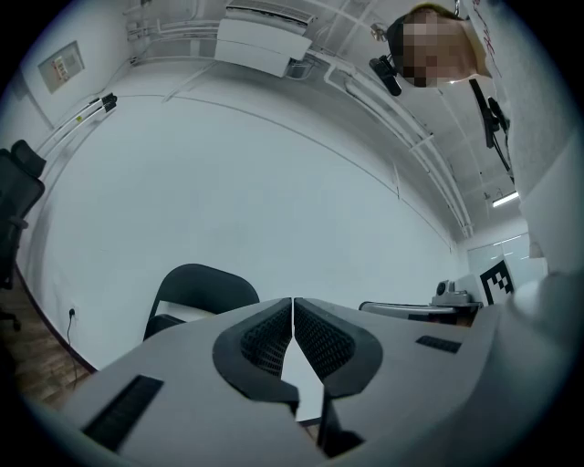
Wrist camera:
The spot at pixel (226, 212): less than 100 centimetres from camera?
Yes.
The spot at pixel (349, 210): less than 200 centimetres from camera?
Yes.
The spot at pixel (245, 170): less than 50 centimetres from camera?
No.
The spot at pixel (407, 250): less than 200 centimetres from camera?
Yes.
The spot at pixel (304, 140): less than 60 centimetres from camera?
No.
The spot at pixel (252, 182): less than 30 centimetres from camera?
No.
